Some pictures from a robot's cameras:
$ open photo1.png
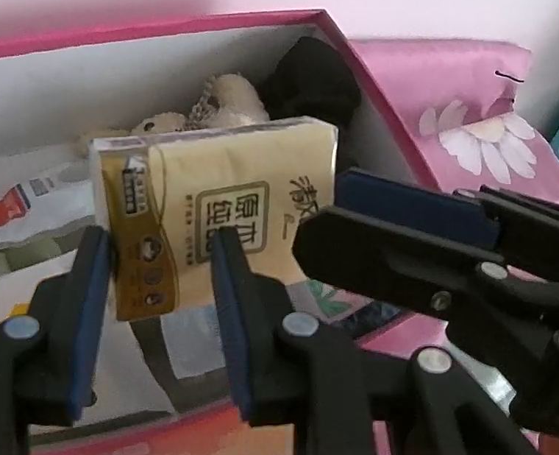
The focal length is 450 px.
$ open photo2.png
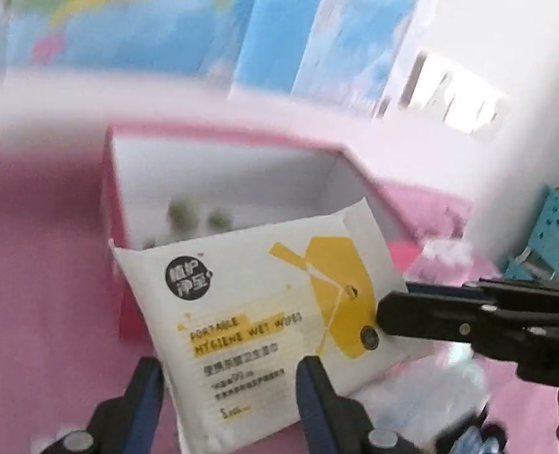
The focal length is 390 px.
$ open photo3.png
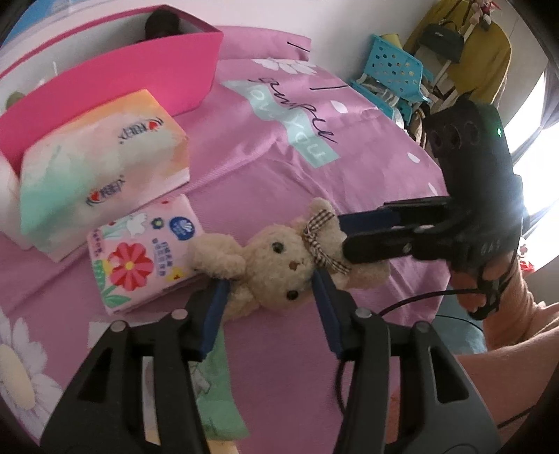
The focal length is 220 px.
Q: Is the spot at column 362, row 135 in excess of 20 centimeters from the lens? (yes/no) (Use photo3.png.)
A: yes
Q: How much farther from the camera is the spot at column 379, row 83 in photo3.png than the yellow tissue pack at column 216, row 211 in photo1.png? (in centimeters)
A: 48.4
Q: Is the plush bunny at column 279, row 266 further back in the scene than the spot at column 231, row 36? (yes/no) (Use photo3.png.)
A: no
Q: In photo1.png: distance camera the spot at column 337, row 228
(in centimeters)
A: 10.8
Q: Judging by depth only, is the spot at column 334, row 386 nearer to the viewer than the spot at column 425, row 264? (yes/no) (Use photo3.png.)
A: yes
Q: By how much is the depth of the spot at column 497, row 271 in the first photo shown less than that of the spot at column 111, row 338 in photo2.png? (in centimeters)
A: 17.7
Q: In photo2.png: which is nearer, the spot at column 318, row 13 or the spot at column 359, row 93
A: spot at column 318, row 13
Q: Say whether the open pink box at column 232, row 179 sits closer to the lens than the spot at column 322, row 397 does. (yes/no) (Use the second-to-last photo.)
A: no
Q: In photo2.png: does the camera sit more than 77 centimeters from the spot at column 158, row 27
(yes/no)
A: no
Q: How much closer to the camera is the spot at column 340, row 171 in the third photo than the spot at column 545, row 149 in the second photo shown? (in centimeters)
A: 50.8
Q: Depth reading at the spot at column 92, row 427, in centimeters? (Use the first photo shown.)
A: 17.0
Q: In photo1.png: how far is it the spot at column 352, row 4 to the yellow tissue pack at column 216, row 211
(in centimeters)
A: 25.0
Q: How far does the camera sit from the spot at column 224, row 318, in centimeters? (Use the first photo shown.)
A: 9.9
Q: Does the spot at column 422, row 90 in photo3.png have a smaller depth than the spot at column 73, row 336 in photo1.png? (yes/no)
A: no
